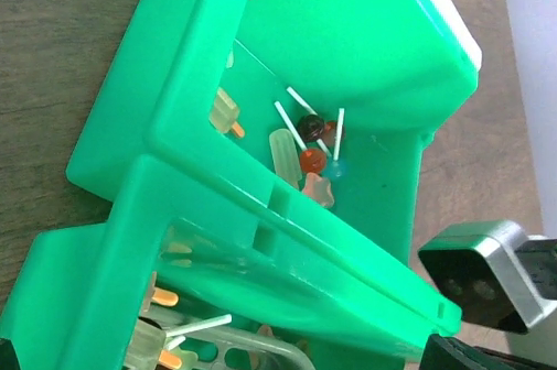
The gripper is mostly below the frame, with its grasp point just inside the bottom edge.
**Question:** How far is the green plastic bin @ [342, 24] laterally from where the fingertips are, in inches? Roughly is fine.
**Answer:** Right by 2in.

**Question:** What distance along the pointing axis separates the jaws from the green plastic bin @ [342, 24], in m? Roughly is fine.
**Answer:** Approx. 0.13m.

